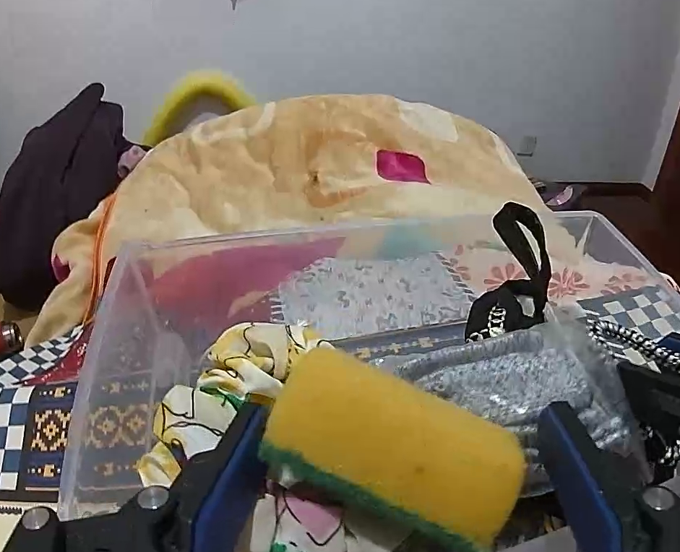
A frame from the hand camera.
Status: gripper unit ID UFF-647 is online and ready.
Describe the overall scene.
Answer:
A gripper is in front of a clear plastic bin holding fabric items, with a sponge between its fingers. Patterned cloths lie under and around the bin, and a large peach-coloured blanket is heaped behind it. A plain pale wall fills the background.
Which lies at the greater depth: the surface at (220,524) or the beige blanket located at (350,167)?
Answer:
The beige blanket located at (350,167).
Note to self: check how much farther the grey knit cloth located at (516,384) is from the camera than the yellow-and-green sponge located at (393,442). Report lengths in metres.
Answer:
About 0.037m.
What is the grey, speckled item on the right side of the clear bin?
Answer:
It looks like a piece of grey knitted fabric, partly covered by clear plastic.
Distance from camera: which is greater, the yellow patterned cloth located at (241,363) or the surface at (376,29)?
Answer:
The surface at (376,29).
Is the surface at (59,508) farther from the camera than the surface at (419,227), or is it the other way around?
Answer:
The surface at (419,227).
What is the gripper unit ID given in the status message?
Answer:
The gripper unit ID is UFF-647.
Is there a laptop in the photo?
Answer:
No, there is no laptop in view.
